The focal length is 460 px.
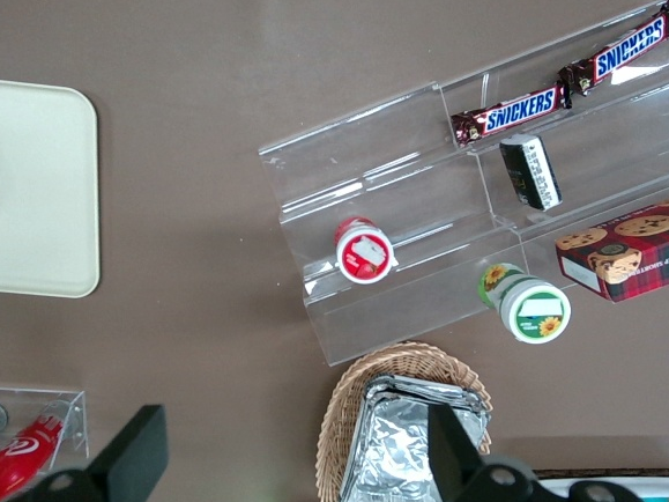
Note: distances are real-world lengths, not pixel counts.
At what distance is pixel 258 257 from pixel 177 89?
224 millimetres

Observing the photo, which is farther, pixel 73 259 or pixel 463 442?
pixel 73 259

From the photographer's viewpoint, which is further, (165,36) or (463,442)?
(165,36)

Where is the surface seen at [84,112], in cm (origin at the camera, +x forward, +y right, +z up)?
(54.5, -29.6, 16.4)

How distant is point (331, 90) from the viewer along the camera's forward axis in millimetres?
546

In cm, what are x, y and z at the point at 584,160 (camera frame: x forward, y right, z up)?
(57.5, 31.0, 11.3)

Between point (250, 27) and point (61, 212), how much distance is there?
326mm

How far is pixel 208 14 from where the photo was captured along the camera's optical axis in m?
0.522

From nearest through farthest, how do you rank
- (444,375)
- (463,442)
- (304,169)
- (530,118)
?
(463,442)
(530,118)
(304,169)
(444,375)

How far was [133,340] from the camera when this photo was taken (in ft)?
2.034

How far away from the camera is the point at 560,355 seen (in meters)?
0.640

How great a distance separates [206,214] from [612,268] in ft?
1.455

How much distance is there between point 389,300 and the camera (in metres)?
0.495

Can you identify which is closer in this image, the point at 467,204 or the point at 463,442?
the point at 463,442

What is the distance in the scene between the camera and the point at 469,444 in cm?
11.5

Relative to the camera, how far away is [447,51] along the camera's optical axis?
0.542m

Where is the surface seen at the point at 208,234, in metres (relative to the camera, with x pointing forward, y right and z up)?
(0.587, -0.162, 0.022)

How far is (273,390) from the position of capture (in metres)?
0.642

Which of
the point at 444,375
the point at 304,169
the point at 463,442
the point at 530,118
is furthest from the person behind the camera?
the point at 444,375

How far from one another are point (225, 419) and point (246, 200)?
0.313 meters

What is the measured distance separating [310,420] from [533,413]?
319 mm

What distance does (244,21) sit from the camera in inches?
20.68

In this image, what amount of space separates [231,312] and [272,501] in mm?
299
